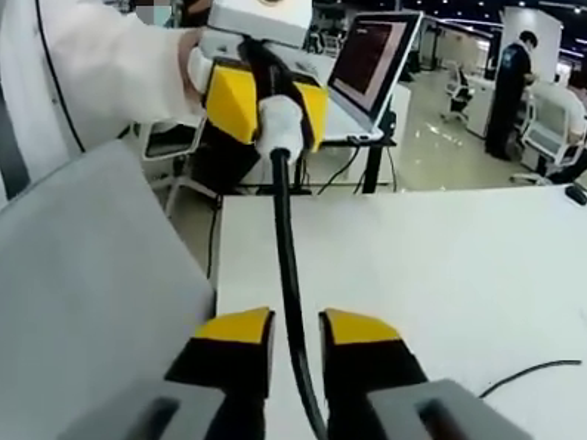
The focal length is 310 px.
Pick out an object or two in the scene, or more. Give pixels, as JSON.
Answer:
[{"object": "cable gland", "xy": [278, 129]}]

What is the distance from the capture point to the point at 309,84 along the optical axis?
0.160 m

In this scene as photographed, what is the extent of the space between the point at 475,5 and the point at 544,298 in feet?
19.833

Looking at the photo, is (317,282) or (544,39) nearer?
(317,282)

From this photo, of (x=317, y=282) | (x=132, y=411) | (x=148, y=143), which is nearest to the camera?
(x=132, y=411)

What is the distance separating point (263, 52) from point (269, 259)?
0.335m

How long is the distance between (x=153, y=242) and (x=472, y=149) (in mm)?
3704

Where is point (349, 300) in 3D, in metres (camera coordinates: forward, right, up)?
(0.414, 0.076, -0.112)

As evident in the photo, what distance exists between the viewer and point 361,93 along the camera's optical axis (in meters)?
0.592

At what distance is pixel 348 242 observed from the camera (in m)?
0.521

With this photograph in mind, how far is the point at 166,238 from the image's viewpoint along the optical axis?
339 millimetres

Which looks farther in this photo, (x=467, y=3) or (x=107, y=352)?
(x=467, y=3)

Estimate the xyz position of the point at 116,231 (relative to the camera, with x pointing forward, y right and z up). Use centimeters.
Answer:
(26.0, -16.7, -1.6)

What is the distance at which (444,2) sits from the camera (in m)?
4.047

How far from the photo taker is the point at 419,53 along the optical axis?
4.557 metres

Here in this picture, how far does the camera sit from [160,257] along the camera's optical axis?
322 millimetres

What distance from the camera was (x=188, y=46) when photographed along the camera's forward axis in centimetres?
22.9

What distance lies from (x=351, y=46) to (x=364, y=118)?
26.6 centimetres
